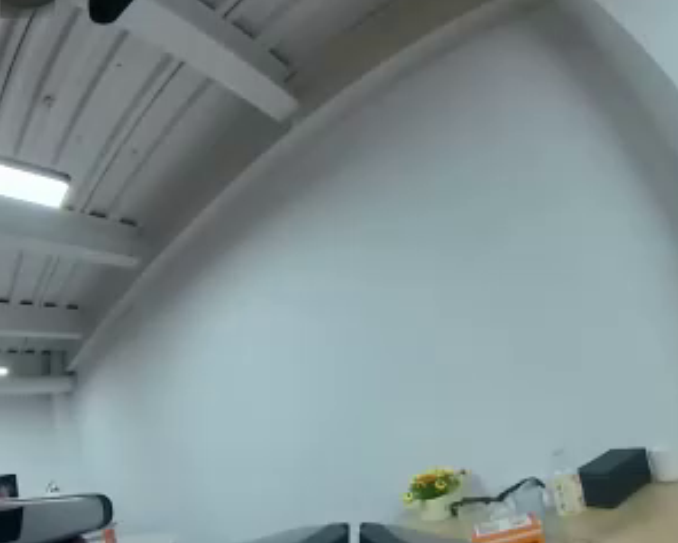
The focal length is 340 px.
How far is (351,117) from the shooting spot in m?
1.640

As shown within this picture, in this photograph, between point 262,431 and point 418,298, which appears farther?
point 262,431

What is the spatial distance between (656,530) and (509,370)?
65.9cm

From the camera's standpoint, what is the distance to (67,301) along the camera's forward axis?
307.4 centimetres

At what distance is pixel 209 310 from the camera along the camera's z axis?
2.009m

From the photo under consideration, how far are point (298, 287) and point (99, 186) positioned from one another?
1602 millimetres

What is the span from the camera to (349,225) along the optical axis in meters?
1.522

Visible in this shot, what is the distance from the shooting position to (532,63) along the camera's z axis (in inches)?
47.02

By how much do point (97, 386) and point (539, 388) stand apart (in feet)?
12.738

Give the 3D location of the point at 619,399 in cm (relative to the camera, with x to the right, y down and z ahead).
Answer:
(85.7, 34.9, 80.3)

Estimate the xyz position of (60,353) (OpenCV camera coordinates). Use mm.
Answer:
(-3647, 885, 3751)

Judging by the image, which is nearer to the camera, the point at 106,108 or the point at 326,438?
the point at 326,438

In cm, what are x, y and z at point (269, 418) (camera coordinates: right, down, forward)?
(-36.1, 72.0, 159.2)

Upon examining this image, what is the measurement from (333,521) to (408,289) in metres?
1.080

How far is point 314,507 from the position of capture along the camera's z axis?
133.7 cm

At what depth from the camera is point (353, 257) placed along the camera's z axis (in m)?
1.477

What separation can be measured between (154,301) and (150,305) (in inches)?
3.25

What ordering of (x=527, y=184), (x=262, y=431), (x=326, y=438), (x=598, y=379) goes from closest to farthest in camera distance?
(x=598, y=379), (x=527, y=184), (x=326, y=438), (x=262, y=431)

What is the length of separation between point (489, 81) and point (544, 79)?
214mm

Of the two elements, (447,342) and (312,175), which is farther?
(312,175)

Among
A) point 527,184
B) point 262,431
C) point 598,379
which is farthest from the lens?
point 262,431

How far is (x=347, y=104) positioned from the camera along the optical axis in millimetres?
1630

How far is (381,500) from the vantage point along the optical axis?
116.2cm
